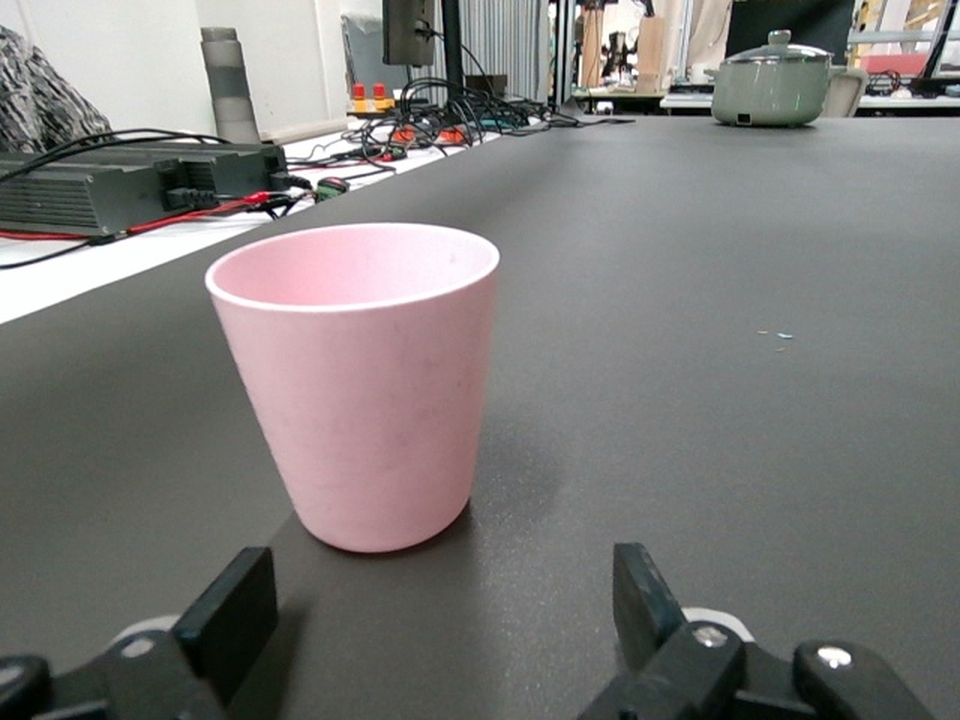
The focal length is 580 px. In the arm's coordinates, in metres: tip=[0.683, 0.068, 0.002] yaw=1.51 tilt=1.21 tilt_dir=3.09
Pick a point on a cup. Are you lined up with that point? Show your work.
Cup: pixel (360, 383)
Going straight down, the gripper lands at: (448, 586)
Offset right in the picture ~ -0.016 m
Offset up in the picture ~ -0.001 m
Picture right, in the arm's axes = (cos(yaw), sin(yaw)) = (cos(1.51), sin(1.51)) = (0.061, 0.998)
Picture up, in the arm's axes = (-sin(yaw), cos(yaw)) = (-0.998, 0.061)
Move = offset right * picture right + offset up * picture up = -0.016 * (0.061, 0.998) + (-0.001) * (-0.998, 0.061) = (0.000, -0.016) m
Goal = tip + move = (0.683, 0.068) + (0.000, -0.016) = (0.683, 0.052) m
Length of the move = sqrt(0.000**2 + (-0.016)**2) = 0.016 m
Lined up (within 0.02 m)? 0.016 < 0.02, so yes
